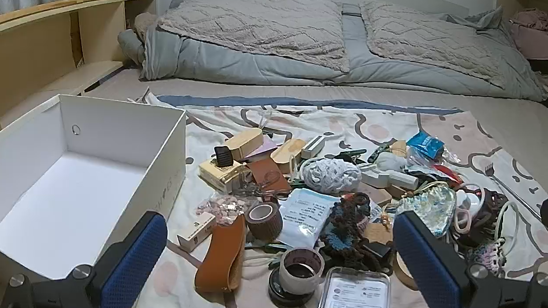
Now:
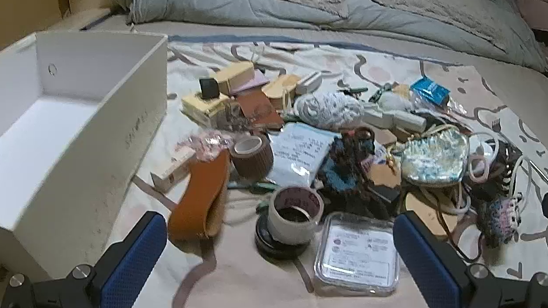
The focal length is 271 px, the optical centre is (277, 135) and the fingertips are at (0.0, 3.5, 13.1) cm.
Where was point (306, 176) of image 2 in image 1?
[311, 236]
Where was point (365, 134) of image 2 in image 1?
[361, 199]
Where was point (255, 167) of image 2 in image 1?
[267, 231]
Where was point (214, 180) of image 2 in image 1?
[233, 243]
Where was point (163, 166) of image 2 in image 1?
[188, 229]
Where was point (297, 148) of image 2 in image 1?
[302, 213]
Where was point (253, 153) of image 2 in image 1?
[266, 219]
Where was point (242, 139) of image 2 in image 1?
[255, 206]
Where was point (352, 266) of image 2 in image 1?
out of view
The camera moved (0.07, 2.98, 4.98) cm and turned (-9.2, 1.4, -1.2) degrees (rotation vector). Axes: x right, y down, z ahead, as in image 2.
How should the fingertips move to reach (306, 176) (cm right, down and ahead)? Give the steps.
Match in image 1: (311, 236)
Lens distortion: too large to triangulate
Estimated depth ≈ 26.8 cm
Right of the camera = (x − centre x) × depth / focal length = (306 − 277) × 26.8 / 271 = 2.9 cm
Down from the camera = (y − centre y) × depth / focal length = (176 − 135) × 26.8 / 271 = 4.1 cm
Offset = (right, down, depth) − fingertips = (2.9, 4.1, 26.8) − (0.0, 3.5, 13.1) = (2.9, 0.6, 13.7) cm
Between the fingers? no
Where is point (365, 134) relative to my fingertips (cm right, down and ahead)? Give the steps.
Match in image 1: (361, 199)
Lens distortion: too large to triangulate
Estimated depth ≈ 27.7 cm
Right of the camera ≈ 9.3 cm
Down from the camera ≈ -0.1 cm
Offset = (right, down, depth) − fingertips = (9.3, -0.1, 27.7) − (0.0, 3.5, 13.1) = (9.3, -3.6, 14.6) cm
Between the fingers? no
